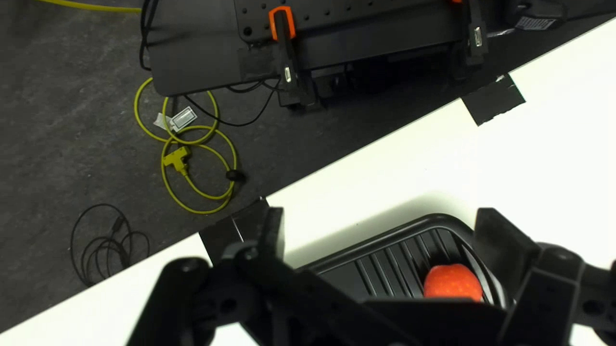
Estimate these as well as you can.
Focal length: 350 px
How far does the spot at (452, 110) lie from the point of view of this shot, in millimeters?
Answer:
378
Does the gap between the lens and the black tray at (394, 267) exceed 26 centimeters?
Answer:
yes
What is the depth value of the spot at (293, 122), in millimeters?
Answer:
1294
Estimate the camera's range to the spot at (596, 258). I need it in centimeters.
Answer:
35.7
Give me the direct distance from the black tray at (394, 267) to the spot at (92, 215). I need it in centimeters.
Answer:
150.1
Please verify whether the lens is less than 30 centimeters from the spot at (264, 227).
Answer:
yes
